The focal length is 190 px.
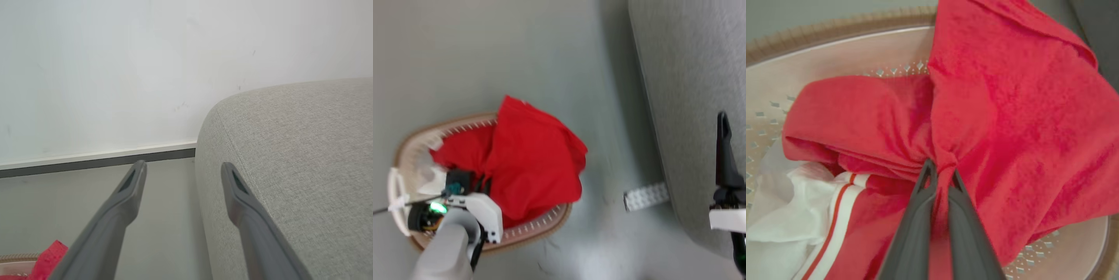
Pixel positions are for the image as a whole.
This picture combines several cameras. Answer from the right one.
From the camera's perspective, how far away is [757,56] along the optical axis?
0.409 ft

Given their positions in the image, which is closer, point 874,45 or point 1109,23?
point 874,45

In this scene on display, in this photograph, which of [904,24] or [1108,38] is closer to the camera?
[904,24]

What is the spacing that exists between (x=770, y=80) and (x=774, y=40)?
0.126 ft

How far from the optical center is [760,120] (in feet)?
0.544

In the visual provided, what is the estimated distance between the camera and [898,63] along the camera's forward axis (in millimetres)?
188

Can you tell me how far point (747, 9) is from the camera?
251 millimetres

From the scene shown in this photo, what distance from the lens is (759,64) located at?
0.131m

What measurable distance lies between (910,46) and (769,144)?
0.159 meters

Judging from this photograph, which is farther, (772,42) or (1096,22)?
(1096,22)

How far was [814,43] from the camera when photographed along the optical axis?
5.44 inches

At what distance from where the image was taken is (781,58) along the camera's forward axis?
136 millimetres

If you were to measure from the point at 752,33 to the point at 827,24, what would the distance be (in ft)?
0.708

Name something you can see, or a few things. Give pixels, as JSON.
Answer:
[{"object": "clothing", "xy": [1027, 128]}]

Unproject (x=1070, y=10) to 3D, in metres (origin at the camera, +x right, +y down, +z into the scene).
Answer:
(0.239, -0.223, 0.322)

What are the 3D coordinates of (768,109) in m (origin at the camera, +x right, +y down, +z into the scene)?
(-0.142, -0.027, 0.164)

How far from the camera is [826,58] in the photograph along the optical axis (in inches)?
6.04

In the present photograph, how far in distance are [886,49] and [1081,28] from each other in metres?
0.343
